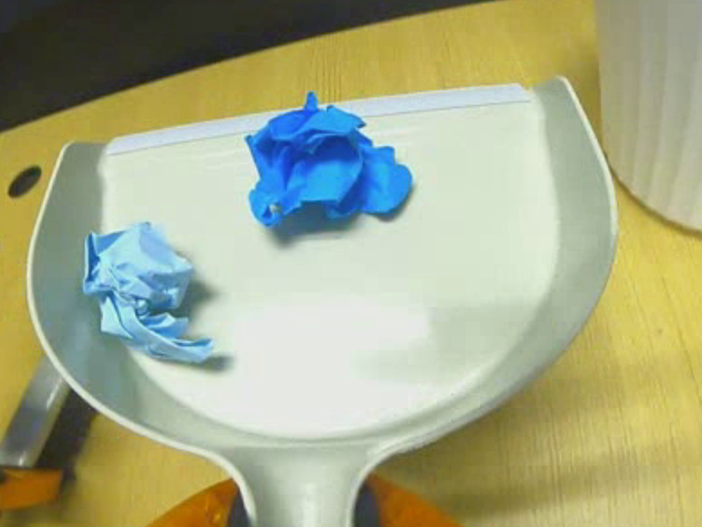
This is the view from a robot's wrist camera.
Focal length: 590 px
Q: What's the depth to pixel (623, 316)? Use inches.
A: ~15 inches.
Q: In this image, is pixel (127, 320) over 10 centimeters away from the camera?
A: Yes.
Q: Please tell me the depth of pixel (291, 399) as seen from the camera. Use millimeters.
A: ~166 millimeters.
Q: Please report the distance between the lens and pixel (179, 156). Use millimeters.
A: ~199 millimeters.
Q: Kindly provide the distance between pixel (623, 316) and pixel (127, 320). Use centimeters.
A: ~35 centimeters.
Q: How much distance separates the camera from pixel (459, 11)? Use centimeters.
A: ~61 centimeters.
